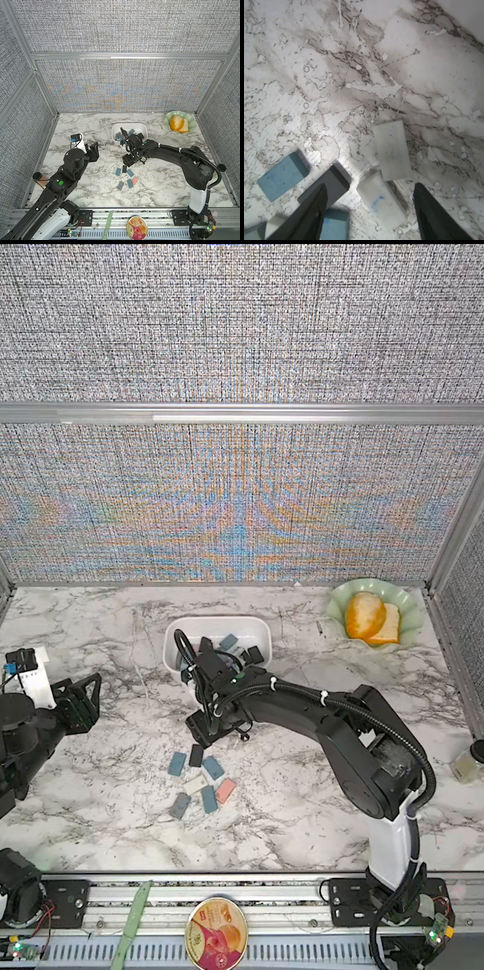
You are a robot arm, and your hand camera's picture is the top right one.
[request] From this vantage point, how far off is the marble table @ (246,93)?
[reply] 5.6 inches
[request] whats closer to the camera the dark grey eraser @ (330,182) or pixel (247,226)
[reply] the dark grey eraser @ (330,182)
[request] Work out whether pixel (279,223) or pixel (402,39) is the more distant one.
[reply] pixel (279,223)
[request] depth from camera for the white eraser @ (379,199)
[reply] 4.8 inches
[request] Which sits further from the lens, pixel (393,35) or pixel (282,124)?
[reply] pixel (282,124)
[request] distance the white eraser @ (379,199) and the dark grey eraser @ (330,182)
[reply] 1.9 inches
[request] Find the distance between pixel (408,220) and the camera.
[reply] 5.0 inches
